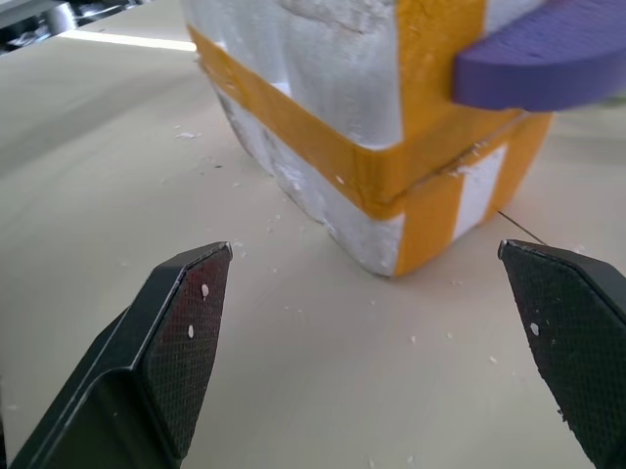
The image puts pixel (x=197, y=286) at a depth of 7.9 cm.
The image puts pixel (x=354, y=206) at a depth of 23.2 cm.
The image puts pixel (x=134, y=328) at a depth of 6.3 cm.
The image puts pixel (x=463, y=164) at a depth of 22.1 cm.
The image puts pixel (x=150, y=295) at a depth of 7.0 cm.
The image puts pixel (x=533, y=277) at a depth of 8.8 cm.
By my estimate, pixel (x=352, y=211) is 23.7 cm from the camera.
The actual distance between pixel (x=352, y=211) and pixel (x=134, y=328) is close to 18.5 cm.
